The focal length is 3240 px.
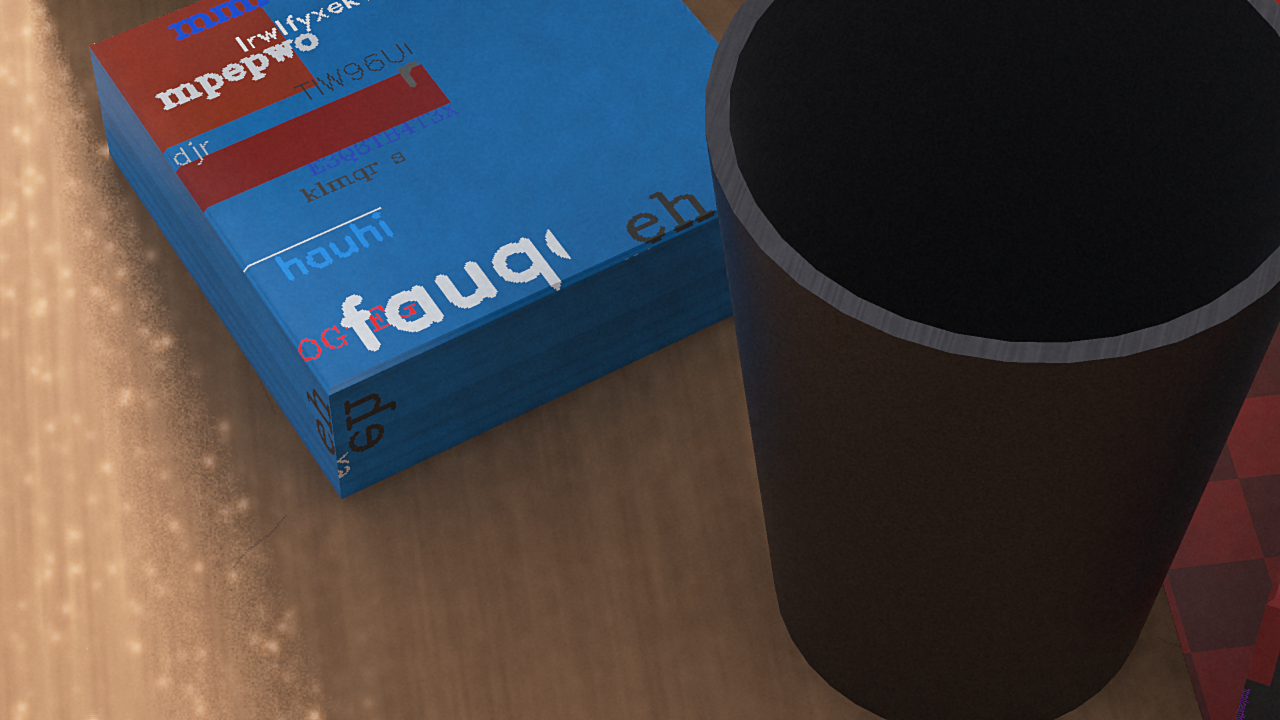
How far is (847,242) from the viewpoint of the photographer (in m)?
0.448

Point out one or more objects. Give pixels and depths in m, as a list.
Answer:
- cup (1003, 224): 0.454 m

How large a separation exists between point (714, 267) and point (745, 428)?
0.025 m

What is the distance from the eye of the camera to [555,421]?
489 mm

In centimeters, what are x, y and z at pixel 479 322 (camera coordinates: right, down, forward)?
(-2.3, -0.5, 46.7)

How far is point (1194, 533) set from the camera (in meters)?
0.476

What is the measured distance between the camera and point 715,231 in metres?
0.482

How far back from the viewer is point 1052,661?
1.437 feet

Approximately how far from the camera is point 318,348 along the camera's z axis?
0.464 meters

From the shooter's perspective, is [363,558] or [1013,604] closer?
[1013,604]

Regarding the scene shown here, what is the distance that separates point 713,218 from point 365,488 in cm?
6.5

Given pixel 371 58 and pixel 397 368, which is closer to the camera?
pixel 397 368

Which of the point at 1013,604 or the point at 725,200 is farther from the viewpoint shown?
the point at 1013,604

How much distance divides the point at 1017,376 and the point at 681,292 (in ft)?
0.402

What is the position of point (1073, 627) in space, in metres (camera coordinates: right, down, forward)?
(0.058, 0.036, 0.431)

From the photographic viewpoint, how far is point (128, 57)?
50.0 centimetres

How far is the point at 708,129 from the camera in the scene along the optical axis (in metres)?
0.393

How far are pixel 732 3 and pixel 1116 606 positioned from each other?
0.153 meters
